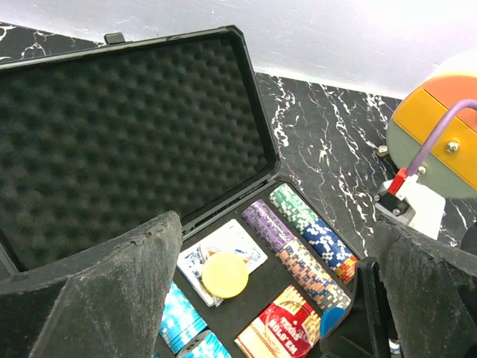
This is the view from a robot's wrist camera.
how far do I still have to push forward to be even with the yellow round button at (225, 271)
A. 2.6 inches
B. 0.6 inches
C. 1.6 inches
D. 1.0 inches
A
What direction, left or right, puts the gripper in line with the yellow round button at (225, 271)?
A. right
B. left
B
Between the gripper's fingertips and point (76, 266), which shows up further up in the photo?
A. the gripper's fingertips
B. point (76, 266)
A
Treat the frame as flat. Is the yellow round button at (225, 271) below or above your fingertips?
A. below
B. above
A
